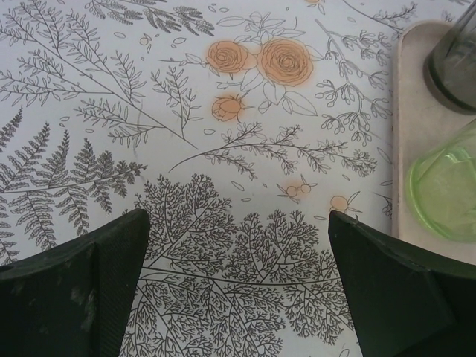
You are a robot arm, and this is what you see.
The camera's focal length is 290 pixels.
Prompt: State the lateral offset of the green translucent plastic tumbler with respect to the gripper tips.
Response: Right by 108mm

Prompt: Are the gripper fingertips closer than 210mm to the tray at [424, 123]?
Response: Yep

